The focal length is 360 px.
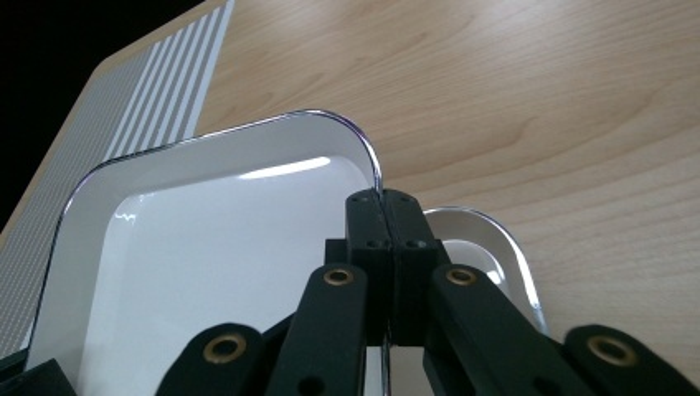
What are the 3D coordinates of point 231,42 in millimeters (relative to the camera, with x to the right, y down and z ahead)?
(-129, -171, 392)

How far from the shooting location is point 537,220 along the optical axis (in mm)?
160

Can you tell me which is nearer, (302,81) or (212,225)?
(212,225)

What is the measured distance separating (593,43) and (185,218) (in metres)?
0.225

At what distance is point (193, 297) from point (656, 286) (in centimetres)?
17.9

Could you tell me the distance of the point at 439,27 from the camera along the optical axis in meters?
0.247

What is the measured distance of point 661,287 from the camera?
0.424 ft

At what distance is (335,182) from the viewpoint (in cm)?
14.1

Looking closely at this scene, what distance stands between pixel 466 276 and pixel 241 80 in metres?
0.324

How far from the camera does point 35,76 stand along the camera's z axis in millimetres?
730

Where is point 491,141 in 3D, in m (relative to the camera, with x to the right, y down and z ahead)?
(0.075, -0.030, 0.189)

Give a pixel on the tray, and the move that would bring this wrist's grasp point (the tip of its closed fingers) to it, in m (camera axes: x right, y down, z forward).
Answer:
[205,240], offset (-0.074, 0.013, 0.049)

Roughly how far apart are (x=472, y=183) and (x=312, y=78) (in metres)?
0.168

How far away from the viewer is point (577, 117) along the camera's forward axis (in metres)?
0.172

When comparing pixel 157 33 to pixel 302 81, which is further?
pixel 157 33

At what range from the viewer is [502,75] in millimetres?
205

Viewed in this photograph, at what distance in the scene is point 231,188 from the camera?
0.552ft

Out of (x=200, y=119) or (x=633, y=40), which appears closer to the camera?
(x=633, y=40)
